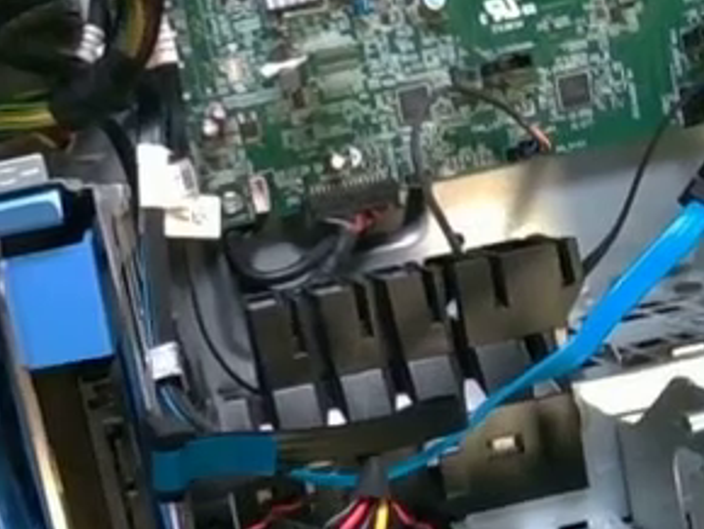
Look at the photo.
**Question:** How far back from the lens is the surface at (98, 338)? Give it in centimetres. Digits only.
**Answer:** 21.1

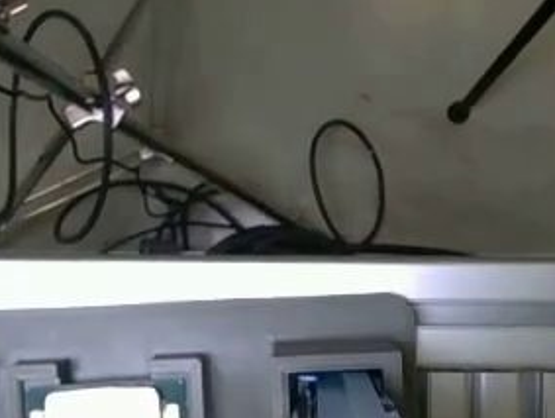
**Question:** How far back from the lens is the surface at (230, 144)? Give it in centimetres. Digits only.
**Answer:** 110.5

